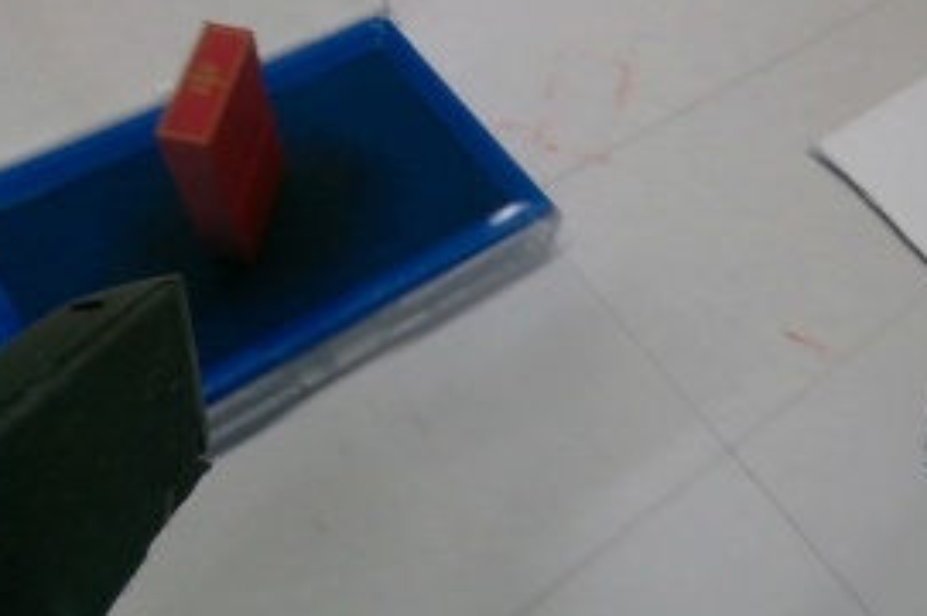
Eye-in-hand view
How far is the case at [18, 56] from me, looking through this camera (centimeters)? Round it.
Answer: Approx. 22 cm.
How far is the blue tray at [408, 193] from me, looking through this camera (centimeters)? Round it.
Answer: Approx. 19 cm.
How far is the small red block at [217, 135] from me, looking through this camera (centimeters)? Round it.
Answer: Approx. 15 cm.
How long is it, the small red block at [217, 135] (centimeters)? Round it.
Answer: Approx. 5 cm.
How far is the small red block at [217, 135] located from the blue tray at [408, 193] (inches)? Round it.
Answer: Approx. 2 in.
